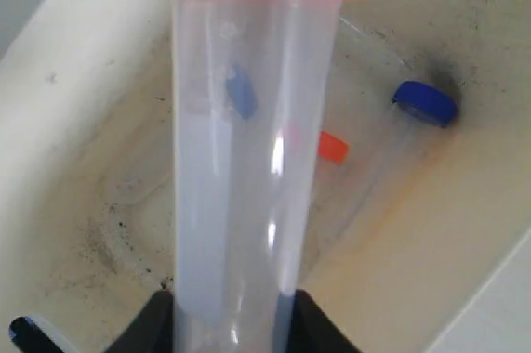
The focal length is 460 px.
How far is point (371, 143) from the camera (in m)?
0.283
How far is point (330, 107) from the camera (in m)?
0.287
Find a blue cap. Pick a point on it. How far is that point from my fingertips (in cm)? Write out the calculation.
Where the fingertips would meet: at (230, 324), depth ≈ 12.0 cm
Blue cap: at (418, 99), depth ≈ 27.0 cm
Ahead = object depth - fingertip depth = 27.0 - 12.0 = 15.0 cm
Right of the fingertips ≈ 10.9 cm
Down from the fingertips ≈ -9.2 cm
Straight-line distance = √(ahead² + right² + down²) = √(15.0² + 10.9² + (-9.2)²) = 20.7 cm
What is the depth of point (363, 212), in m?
0.286
